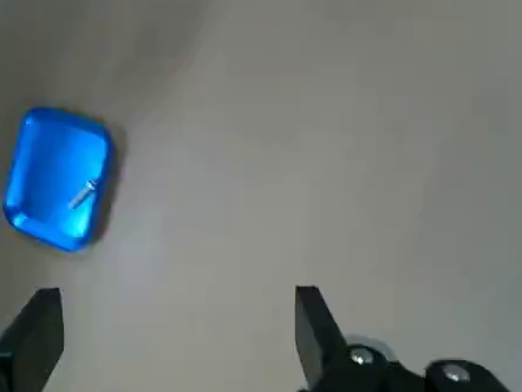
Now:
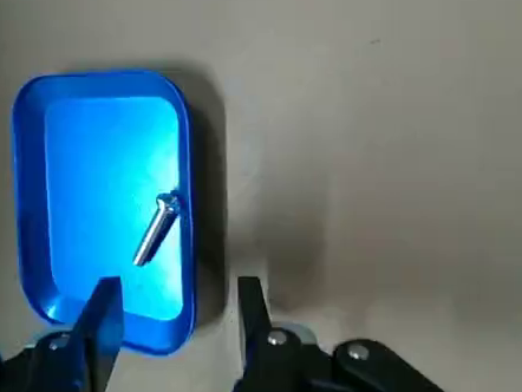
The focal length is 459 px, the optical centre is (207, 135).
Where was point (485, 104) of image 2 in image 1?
[223, 185]
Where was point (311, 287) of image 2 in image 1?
[146, 240]
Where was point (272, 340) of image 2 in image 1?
on the gripper
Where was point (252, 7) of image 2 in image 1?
[153, 117]
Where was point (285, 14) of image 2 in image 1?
[165, 126]
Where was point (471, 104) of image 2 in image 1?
[219, 183]
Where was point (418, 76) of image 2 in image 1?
[205, 167]
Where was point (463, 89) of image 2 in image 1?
[218, 177]
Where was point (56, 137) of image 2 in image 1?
[45, 142]
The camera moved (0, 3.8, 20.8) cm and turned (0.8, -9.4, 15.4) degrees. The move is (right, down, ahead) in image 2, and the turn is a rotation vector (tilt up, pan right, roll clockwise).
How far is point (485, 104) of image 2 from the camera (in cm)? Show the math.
Same point in image 1: (223, 185)
Lens distortion: small
Without the rotation = (223, 185) rotated by (-0.8, 9.4, -15.4) degrees = (313, 176)
Parallax in x = 313 - 485 = -172 px
Pixels from centre = 313 - 207 = 106 px
Depth = (focal length * move right - pixels from centre * move ahead) / parallax = (459 * 0 - 106 * 20.8) / (-172) = (0 - 2204.8) / (-172) = -2204.8 / (-172) = 12.8 cm
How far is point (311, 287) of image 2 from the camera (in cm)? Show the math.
Same point in image 1: (146, 240)
Lens distortion: small
Without the rotation = (146, 240) rotated by (-0.8, 9.4, -15.4) degrees = (252, 249)
Parallax in x = 252 - 311 = -59 px
Pixels from centre = 252 - 207 = 45 px
Depth = (focal length * move right - pixels from centre * move ahead) / parallax = (459 * 0 - 45 * 20.8) / (-59) = (0 - 936) / (-59) = -936 / (-59) = 15.9 cm
